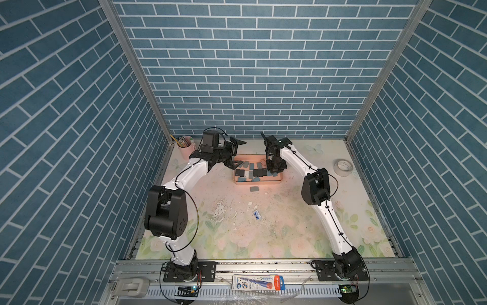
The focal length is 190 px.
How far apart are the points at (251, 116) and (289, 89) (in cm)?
27.4
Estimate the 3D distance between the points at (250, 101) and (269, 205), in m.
0.57
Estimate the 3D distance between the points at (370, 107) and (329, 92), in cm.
26.1
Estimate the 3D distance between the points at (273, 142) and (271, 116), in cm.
35.8
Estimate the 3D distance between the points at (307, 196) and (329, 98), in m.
0.63
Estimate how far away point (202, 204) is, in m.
0.94
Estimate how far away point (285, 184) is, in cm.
101.6
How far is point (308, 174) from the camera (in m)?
0.68
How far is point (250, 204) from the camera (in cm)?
94.4
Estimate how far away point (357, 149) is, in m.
1.19
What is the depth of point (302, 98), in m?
1.04
